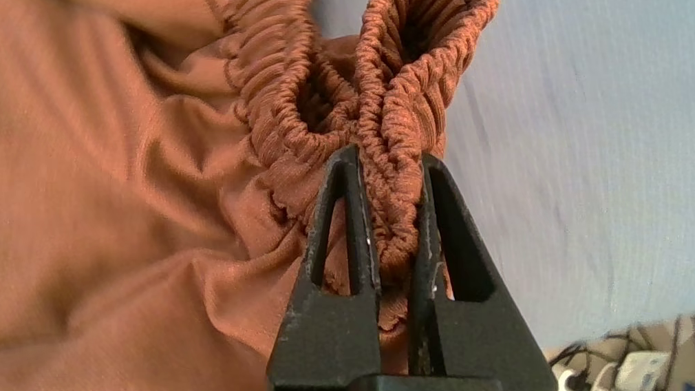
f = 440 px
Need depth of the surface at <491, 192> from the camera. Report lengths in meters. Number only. 0.237
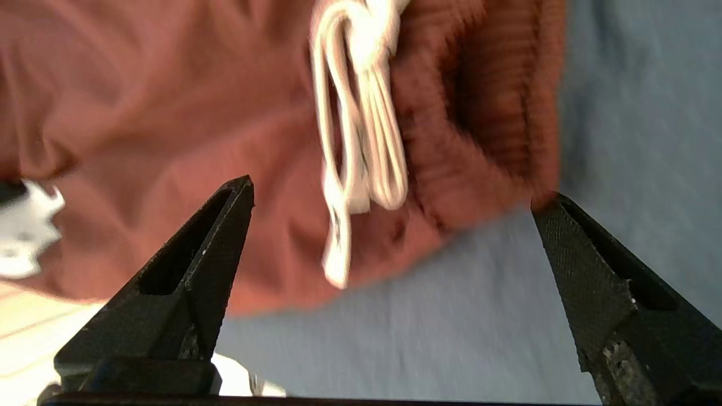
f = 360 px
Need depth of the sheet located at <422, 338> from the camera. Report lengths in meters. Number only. 0.159
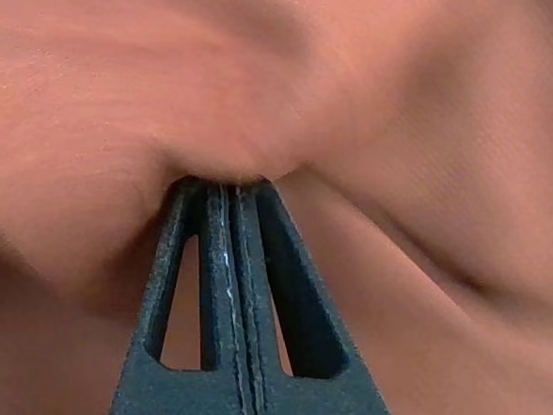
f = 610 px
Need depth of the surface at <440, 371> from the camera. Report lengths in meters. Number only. 0.137
